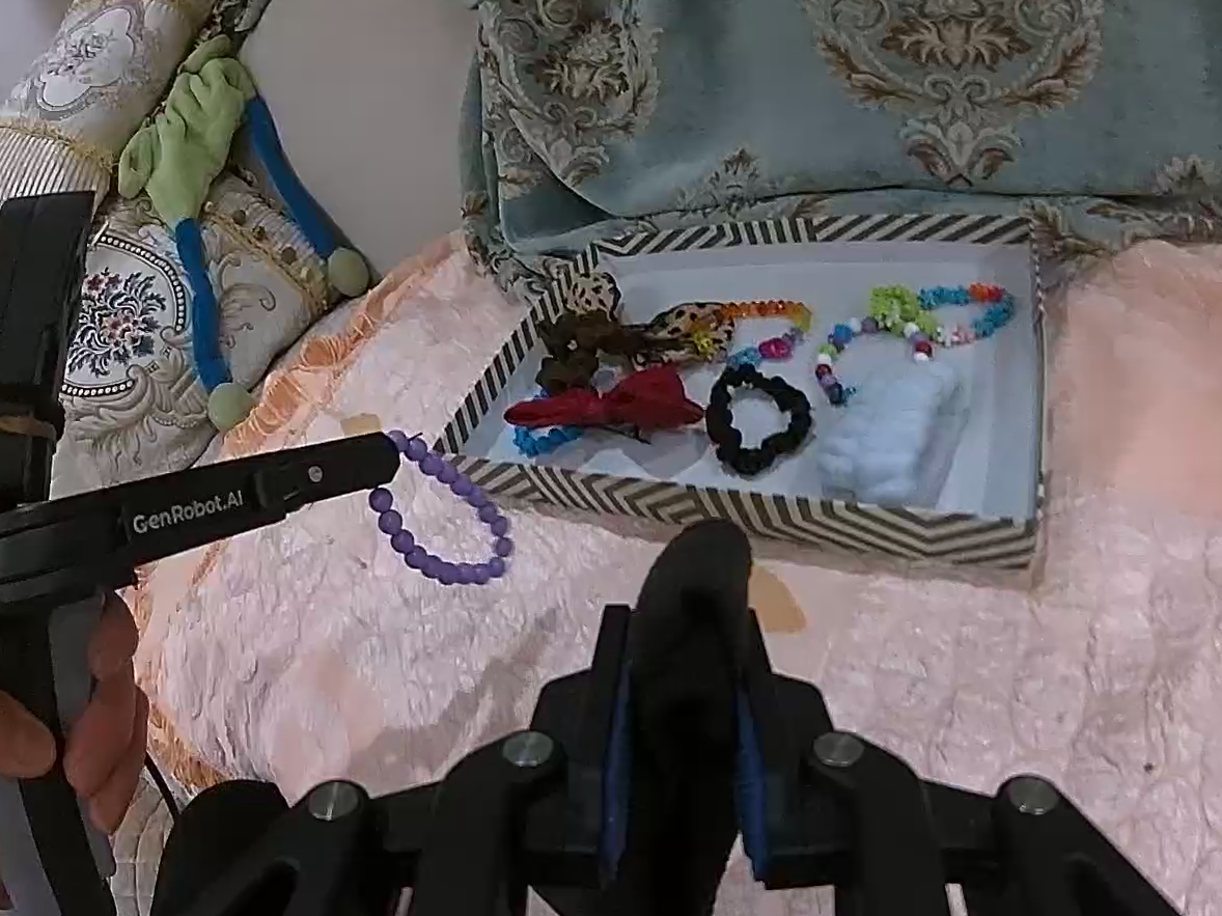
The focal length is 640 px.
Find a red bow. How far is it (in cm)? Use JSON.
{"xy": [648, 401], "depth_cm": 34.2}
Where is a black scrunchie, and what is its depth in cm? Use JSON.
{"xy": [741, 458], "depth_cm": 31.5}
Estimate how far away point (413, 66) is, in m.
0.577
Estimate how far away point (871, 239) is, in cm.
38.5
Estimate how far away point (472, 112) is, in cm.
52.3
